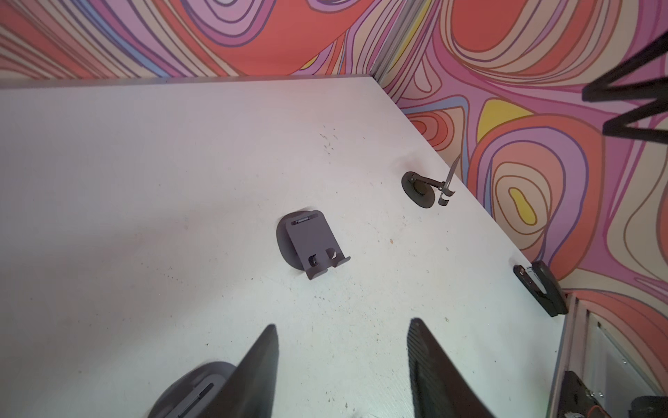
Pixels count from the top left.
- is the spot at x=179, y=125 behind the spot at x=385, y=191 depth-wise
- no
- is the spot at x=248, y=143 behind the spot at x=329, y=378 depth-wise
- yes
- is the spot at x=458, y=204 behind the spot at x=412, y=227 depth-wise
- yes
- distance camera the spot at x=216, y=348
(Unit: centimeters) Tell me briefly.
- Somewhere near 22.9cm.
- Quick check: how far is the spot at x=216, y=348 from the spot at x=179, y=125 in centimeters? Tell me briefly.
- roughly 28.7cm
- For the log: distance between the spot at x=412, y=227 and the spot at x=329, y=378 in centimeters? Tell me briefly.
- ~26.9cm
